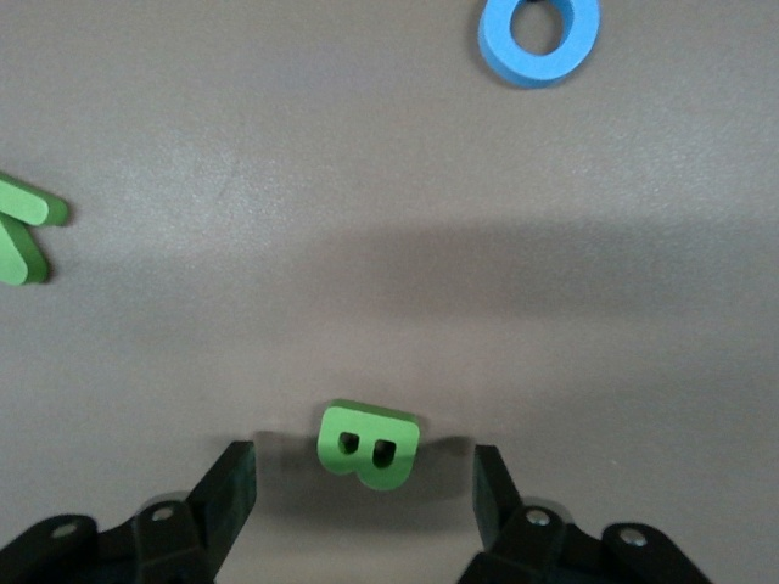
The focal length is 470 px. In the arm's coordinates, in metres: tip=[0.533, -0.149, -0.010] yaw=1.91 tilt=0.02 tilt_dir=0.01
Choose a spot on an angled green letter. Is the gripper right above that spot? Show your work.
Angled green letter: pixel (23, 234)
Going straight down, the gripper lands at: (363, 475)
Offset right in the image ≈ -0.104 m
Offset up in the image ≈ 0.086 m
Image right, in the arm's axes = (cos(yaw), sin(yaw)) = (cos(1.91), sin(1.91)) = (-0.333, 0.943)
Image up, in the arm's axes = (-sin(yaw), cos(yaw)) = (-0.943, -0.333)
Move = offset right × image right + offset up × image up = -0.104 × (-0.333, 0.943) + 0.086 × (-0.943, -0.333) = (-0.046, -0.127) m
Target = tip + move = (0.533, -0.149) + (-0.046, -0.127) = (0.487, -0.276) m
Distance to move = √((-0.046)² + (-0.127)²) = 0.135 m
Lined up (within 0.02 m)? 0.135 ≥ 0.02, so no
